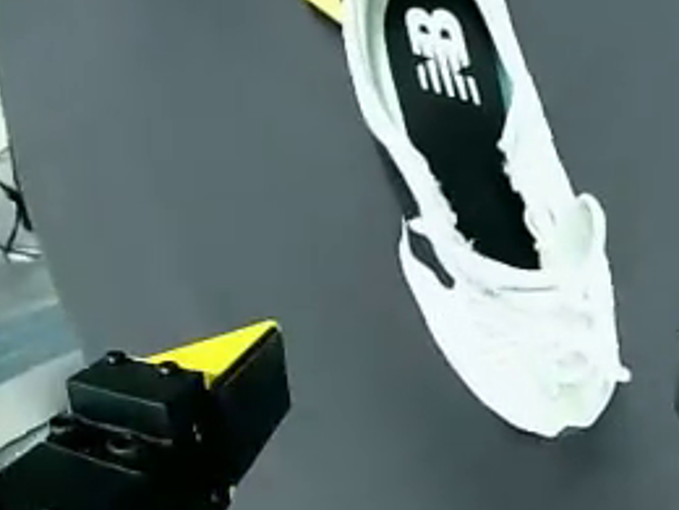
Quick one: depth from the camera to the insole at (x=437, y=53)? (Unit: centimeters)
27.5
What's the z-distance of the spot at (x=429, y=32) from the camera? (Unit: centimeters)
27.4
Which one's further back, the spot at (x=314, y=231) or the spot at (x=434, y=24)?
spot at (x=314, y=231)
